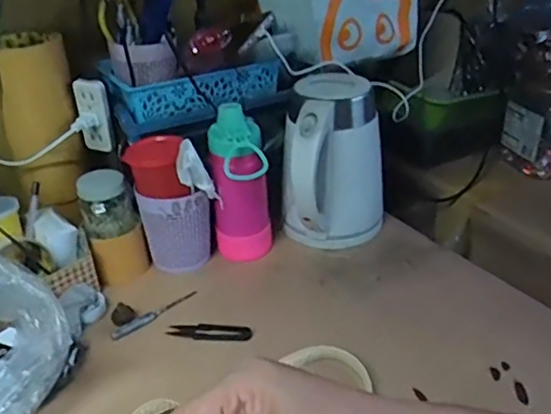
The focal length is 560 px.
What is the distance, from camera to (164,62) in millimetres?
777

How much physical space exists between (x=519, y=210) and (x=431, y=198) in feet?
0.51

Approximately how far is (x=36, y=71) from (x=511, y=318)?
640 millimetres

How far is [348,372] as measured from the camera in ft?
1.94

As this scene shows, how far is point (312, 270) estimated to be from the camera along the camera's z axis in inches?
29.61

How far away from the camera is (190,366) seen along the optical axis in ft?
2.03

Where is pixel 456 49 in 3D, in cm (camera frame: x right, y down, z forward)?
(34.1, -29.7, 105.7)

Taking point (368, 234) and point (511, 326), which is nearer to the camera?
point (511, 326)

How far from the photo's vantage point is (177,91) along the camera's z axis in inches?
29.72

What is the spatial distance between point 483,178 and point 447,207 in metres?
0.10

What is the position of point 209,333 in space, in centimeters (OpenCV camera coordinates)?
(-7.8, 14.8, 65.9)

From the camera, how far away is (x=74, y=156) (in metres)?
0.77

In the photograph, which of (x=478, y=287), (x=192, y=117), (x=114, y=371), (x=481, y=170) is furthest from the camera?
(x=481, y=170)

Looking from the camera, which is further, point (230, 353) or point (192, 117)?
point (192, 117)

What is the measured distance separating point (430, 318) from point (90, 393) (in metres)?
0.38

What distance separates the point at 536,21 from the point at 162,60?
61.7 cm

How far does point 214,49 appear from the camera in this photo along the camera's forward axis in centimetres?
72.0

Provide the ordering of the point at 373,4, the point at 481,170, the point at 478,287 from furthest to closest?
the point at 481,170, the point at 373,4, the point at 478,287

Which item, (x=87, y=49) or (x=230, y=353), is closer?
(x=230, y=353)

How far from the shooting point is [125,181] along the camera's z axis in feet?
2.37

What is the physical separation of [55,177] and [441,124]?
2.123 ft

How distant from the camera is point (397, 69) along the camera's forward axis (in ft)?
3.27

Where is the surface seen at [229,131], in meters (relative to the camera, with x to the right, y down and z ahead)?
(-0.057, -0.094, 0.698)
